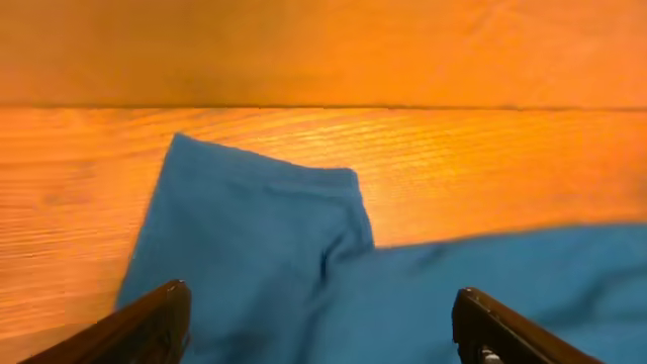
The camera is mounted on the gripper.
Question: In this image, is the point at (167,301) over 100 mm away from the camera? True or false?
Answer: False.

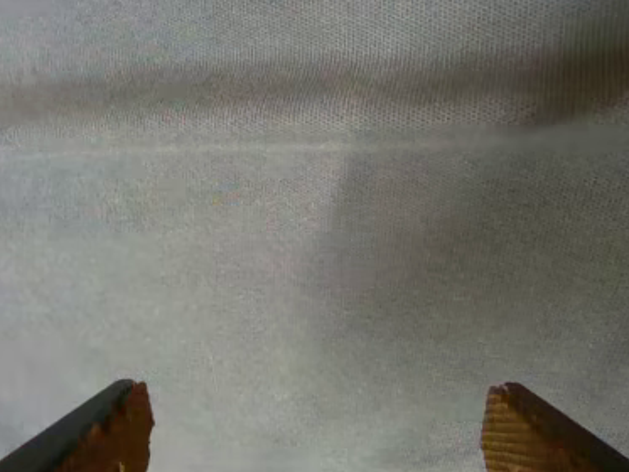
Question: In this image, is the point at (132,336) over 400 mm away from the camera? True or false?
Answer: False.

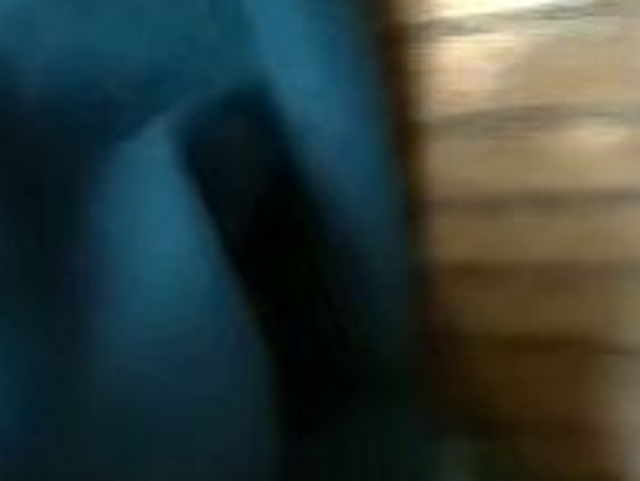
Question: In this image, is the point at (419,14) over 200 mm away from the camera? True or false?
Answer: False.

